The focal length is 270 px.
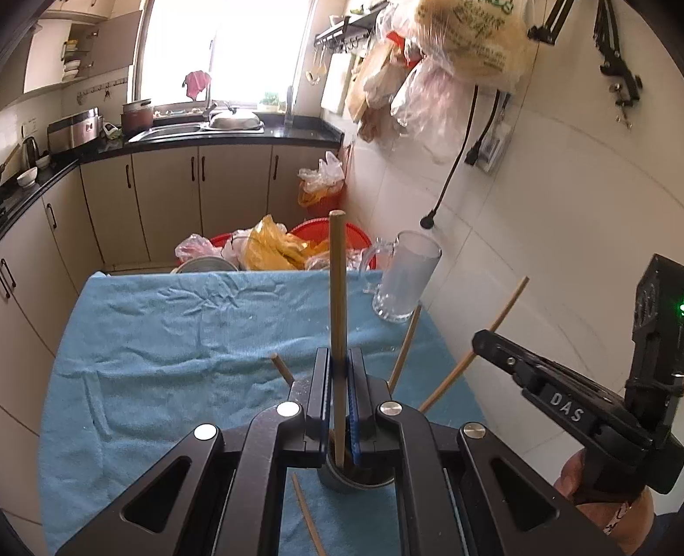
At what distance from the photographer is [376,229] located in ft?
3.142

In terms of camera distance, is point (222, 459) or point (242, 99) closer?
point (222, 459)

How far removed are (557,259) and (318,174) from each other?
1.005 metres

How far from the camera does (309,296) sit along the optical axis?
487mm

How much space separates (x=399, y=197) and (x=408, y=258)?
0.455 m

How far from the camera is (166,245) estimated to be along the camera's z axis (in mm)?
1291

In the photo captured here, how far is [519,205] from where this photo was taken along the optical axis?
16.11 inches

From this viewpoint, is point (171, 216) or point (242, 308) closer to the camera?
point (242, 308)

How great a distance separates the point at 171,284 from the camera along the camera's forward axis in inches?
16.65

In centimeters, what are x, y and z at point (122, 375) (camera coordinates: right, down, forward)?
(-31.4, 13.6, 26.9)

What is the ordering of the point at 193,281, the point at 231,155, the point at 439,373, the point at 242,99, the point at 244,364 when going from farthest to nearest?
the point at 242,99
the point at 231,155
the point at 193,281
the point at 439,373
the point at 244,364

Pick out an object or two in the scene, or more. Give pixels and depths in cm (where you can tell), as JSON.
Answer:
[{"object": "dark holder cup", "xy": [342, 478], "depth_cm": 19.0}, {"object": "window", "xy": [228, 47]}, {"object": "blue cloth", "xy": [189, 336], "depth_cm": 35.8}, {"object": "blue-clothed table", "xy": [167, 345], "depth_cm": 33.5}, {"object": "wall tiles", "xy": [539, 205], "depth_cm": 36.8}]

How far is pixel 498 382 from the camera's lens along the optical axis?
1.503ft

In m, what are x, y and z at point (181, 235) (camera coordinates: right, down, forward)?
(-0.890, -0.244, 1.291)

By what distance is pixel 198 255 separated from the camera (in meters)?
0.750

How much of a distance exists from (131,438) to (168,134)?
56.11 inches

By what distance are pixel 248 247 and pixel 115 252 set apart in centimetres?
115.2

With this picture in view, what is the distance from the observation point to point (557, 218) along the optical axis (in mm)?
335
